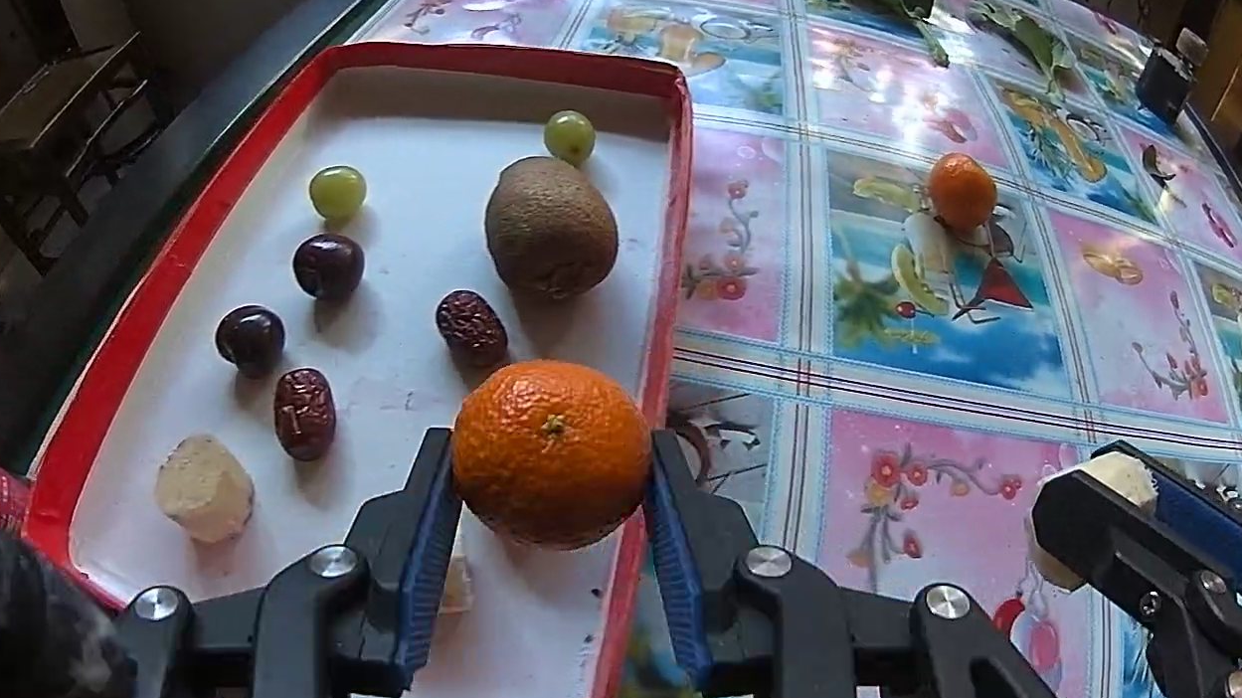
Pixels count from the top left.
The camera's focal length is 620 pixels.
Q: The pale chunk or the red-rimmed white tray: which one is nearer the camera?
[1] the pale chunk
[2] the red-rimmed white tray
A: 1
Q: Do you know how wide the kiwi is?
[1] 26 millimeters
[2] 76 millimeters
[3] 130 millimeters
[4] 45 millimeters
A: 4
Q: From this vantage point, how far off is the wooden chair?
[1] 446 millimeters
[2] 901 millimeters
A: 2
